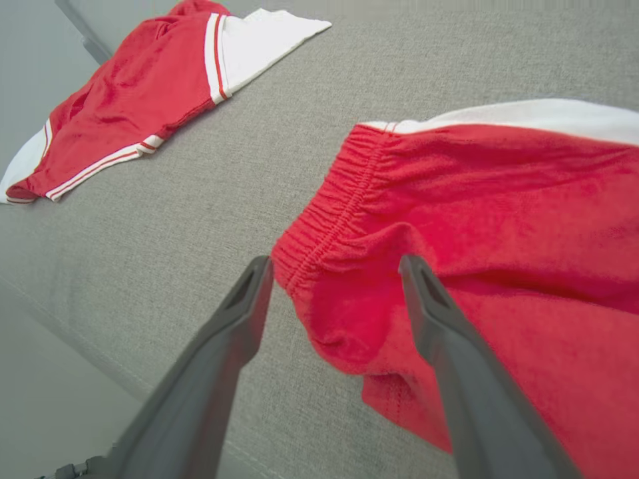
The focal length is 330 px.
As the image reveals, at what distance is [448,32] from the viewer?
9.30 inches

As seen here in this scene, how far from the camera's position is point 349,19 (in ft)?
0.961

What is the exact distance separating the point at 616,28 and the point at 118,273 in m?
0.381

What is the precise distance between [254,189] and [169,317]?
4.03 inches

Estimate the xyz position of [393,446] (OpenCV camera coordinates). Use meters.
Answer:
(0.033, 0.093, 0.146)

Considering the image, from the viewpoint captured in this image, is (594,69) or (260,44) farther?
(260,44)

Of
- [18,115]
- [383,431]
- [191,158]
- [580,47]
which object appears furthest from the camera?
[18,115]

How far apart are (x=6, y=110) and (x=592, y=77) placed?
4.383ft

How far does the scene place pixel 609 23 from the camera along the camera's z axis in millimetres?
195

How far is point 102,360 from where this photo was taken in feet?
0.831

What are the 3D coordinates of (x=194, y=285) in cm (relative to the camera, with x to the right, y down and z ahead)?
(-8.1, 3.0, 21.5)

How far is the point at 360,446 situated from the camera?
152mm

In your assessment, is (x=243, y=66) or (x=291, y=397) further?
(x=243, y=66)

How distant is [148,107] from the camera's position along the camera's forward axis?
316 millimetres

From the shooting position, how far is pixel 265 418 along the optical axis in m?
0.174

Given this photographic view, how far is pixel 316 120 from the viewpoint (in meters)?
0.233

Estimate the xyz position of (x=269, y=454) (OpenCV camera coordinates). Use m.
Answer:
(-0.026, 0.112, 0.170)

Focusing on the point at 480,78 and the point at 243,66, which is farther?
the point at 243,66

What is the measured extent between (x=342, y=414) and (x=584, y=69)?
0.766ft

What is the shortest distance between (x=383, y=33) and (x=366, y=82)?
63mm

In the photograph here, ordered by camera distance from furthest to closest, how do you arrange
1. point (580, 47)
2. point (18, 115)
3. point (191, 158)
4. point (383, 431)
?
point (18, 115) > point (191, 158) > point (580, 47) > point (383, 431)

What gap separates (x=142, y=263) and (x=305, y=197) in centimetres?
13.7

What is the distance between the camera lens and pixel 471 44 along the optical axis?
0.221 m
